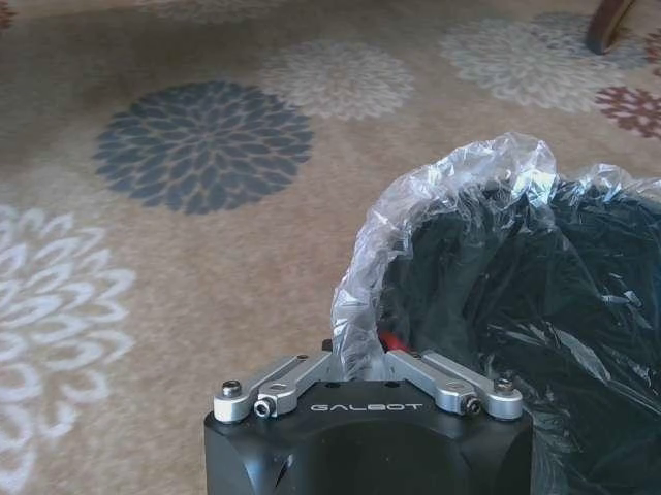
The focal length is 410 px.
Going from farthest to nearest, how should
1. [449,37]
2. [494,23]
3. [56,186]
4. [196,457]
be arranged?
[494,23] → [449,37] → [56,186] → [196,457]

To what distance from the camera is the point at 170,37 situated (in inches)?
37.28

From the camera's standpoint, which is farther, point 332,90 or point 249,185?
point 332,90

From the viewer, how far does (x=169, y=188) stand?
64.7cm

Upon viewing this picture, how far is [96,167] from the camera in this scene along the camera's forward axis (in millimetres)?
664

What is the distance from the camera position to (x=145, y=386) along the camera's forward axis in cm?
45.6

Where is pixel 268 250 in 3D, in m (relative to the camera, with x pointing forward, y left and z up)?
(0.587, 0.093, 0.005)

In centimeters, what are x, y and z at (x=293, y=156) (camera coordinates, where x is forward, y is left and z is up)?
(71.8, 6.8, 17.1)

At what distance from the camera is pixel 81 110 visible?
0.75 m

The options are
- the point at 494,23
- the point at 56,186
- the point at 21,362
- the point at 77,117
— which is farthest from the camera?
the point at 494,23

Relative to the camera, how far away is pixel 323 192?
66.6cm

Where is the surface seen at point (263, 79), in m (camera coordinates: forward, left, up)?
(0.861, 0.146, 0.369)

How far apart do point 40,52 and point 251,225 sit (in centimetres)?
68.3

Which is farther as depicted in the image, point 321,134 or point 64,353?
point 321,134

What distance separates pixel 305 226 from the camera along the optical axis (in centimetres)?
61.9

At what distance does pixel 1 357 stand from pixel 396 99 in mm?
782

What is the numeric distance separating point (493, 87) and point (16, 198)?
939 millimetres

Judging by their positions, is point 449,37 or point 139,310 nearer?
point 139,310

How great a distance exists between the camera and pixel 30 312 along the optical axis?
499 millimetres

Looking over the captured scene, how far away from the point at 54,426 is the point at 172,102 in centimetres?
59.9

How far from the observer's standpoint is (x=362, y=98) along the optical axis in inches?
33.22

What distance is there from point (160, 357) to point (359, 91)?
0.66m

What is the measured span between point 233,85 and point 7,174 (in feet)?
1.42
